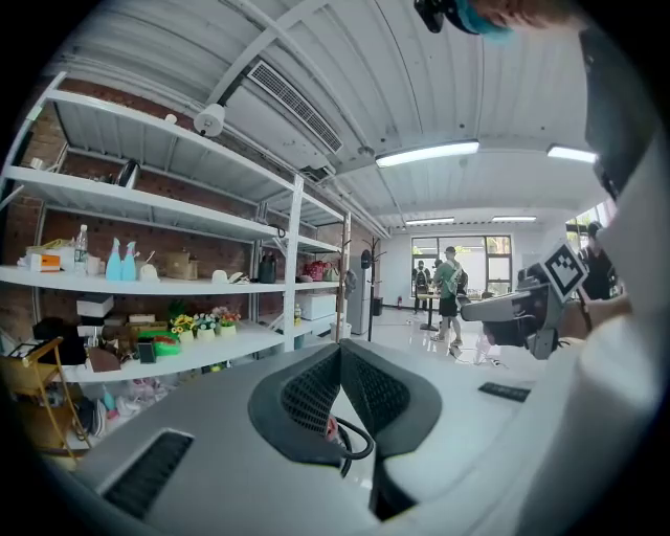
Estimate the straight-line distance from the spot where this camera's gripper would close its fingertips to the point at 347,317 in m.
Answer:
2.875

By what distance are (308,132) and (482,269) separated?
19.900 ft

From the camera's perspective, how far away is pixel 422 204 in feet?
11.007

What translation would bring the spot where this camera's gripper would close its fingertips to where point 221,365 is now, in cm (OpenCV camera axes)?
(-89.4, 69.3, 81.9)

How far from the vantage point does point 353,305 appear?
9.275ft

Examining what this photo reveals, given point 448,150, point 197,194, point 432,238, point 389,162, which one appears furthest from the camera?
point 432,238

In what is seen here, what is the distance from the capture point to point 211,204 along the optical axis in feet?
3.913

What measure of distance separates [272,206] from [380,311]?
3762 mm

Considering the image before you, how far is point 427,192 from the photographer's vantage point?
9.449 ft

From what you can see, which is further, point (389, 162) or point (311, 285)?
point (389, 162)

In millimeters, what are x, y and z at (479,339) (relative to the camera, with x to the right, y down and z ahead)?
(2783, 1417, 2336)

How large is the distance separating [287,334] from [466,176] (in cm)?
355.4

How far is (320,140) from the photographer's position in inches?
60.00

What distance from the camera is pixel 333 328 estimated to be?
2.185m

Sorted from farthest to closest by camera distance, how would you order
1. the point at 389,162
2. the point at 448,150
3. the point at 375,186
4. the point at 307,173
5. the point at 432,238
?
1. the point at 432,238
2. the point at 375,186
3. the point at 307,173
4. the point at 389,162
5. the point at 448,150

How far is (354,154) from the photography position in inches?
80.49

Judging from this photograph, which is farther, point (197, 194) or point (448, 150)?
point (448, 150)

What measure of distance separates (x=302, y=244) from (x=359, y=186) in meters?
2.020

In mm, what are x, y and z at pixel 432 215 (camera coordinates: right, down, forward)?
(2695, -1503, 4010)

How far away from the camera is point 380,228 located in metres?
4.376

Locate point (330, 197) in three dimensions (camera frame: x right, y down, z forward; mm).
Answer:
(-144, -1288, 2750)

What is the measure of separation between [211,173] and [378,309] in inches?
167.10

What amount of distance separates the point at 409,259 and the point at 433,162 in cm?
365.7

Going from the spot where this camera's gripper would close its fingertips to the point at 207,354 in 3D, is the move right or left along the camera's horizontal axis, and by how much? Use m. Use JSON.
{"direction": "left", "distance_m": 0.786}

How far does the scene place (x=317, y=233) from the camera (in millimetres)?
2478

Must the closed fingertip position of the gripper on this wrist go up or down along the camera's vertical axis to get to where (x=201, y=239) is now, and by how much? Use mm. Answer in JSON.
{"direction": "up", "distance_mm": 308}

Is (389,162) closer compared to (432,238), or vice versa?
(389,162)
